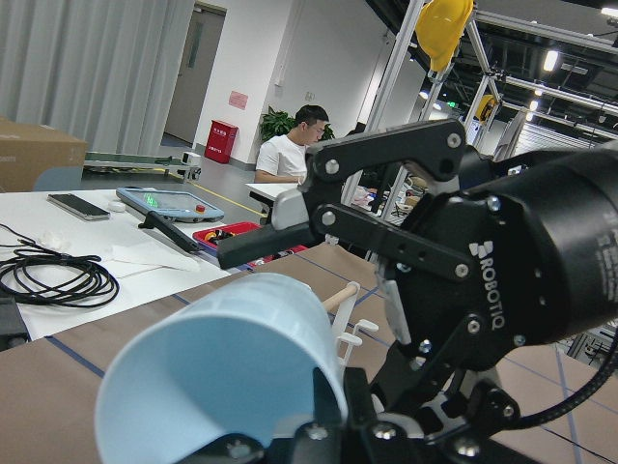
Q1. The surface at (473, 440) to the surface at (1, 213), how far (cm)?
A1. ~122.2 centimeters

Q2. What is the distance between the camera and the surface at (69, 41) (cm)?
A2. Depth: 341.0 centimeters.

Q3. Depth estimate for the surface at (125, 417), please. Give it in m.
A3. The surface at (125, 417) sits about 0.159 meters away.

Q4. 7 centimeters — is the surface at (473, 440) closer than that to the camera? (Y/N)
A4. N

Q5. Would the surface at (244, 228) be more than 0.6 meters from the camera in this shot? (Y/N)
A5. Y

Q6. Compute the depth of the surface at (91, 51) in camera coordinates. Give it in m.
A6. I'd say 3.596 meters.

